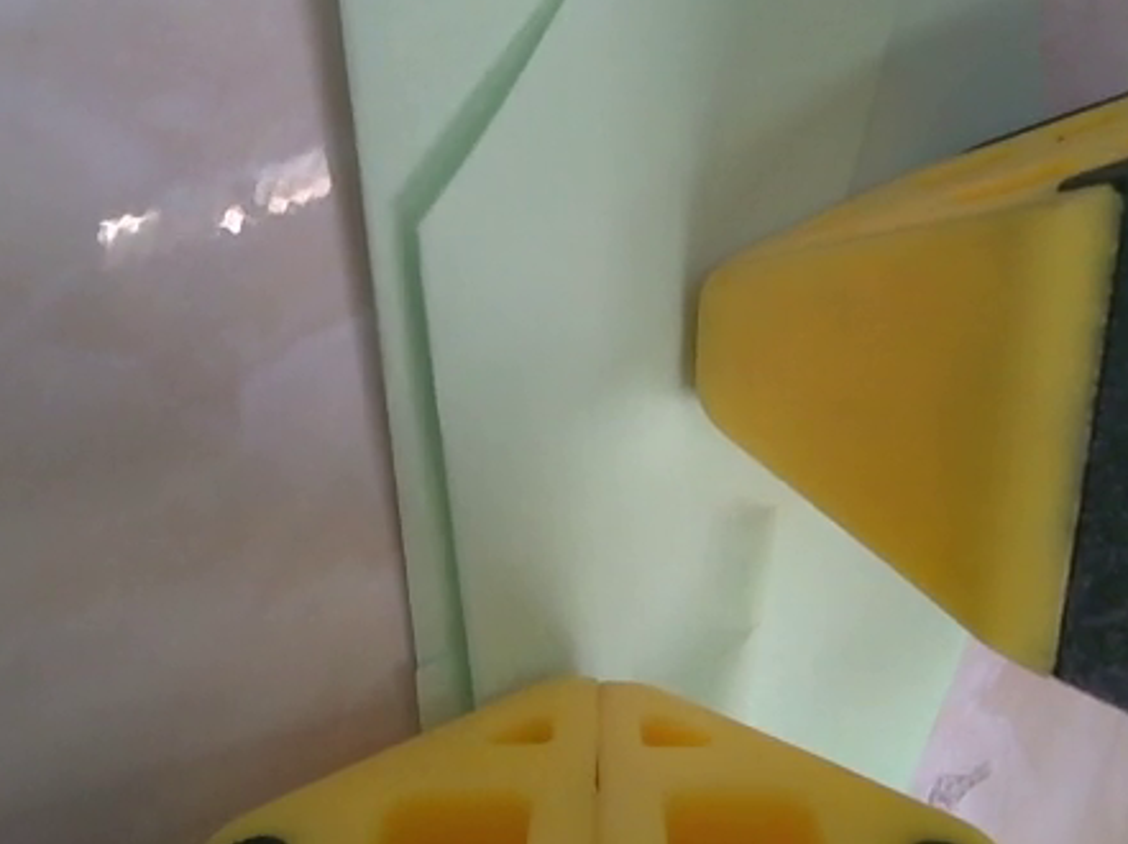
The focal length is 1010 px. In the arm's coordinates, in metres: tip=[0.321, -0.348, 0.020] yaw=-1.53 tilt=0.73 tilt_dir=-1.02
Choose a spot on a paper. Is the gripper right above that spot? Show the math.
Paper: at (610, 257)
Going straight down, the gripper lands at: (580, 721)
Offset right in the image ≈ 0.002 m
Offset up in the image ≈ 0.045 m
Image right, in the arm's axes = (cos(yaw), sin(yaw)) = (cos(-1.53), sin(-1.53)) = (0.041, -0.999)
Image up, in the arm's axes = (-sin(yaw), cos(yaw)) = (0.999, 0.041)
Move = offset right × image right + offset up × image up = 0.002 × (0.041, -0.999) + 0.045 × (0.999, 0.041) = (0.045, 0.000) m
New position = tip + move = (0.321, -0.348) + (0.045, 0.000) = (0.366, -0.348) m
Distance to move = √(0.045² + 0.000²) = 0.045 m
Lined up (within 0.02 m)? 0.045 ≥ 0.02, so no
